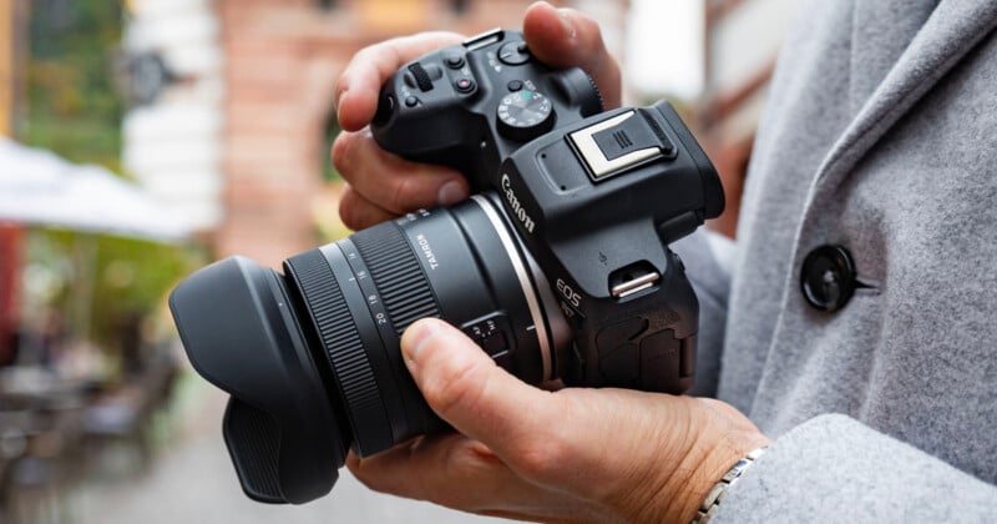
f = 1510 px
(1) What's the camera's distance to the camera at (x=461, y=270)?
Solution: About 52.9 centimeters
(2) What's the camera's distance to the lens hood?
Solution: About 50.5 centimeters
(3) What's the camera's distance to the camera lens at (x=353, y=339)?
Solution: About 52.4 centimeters
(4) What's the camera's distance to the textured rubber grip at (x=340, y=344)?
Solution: About 52.3 centimeters
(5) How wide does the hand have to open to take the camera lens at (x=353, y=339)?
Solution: About 7.2 centimeters
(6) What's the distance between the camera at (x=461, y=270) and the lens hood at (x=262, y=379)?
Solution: About 7.9 centimeters
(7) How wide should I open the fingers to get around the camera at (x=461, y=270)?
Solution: About 11.3 centimeters
